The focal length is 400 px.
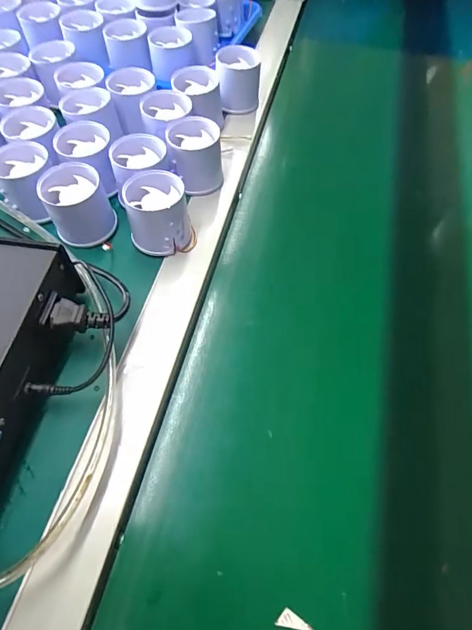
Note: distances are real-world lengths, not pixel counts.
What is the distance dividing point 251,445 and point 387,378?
1.474 feet

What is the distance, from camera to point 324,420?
116.3 cm

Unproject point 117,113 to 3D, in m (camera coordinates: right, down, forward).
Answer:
(-0.123, -0.208, 0.413)

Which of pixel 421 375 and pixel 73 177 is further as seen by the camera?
pixel 421 375

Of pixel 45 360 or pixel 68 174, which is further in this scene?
pixel 68 174

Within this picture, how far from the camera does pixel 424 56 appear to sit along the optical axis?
84.4cm

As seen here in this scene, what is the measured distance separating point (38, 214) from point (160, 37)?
291 mm

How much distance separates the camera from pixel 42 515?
0.26 meters

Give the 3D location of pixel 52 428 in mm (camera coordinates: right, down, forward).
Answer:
(-130, 80, 284)

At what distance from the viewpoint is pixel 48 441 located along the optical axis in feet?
0.92

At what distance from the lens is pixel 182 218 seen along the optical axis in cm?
34.1

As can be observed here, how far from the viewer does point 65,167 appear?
349 mm

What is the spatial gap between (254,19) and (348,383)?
898 mm

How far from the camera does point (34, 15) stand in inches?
19.93

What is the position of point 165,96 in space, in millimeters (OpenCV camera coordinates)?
(-72, -224, 411)

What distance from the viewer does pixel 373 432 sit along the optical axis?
105.0 cm

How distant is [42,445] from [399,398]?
0.96 metres

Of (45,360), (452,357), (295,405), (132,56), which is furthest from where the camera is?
(295,405)

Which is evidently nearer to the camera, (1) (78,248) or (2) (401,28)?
(1) (78,248)

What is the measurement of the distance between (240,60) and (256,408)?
3.107ft

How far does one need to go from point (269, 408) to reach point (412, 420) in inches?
15.59

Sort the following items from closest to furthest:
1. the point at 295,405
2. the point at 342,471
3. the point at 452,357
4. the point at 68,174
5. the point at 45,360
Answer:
1. the point at 45,360
2. the point at 68,174
3. the point at 452,357
4. the point at 342,471
5. the point at 295,405

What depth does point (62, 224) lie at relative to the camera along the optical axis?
0.36m
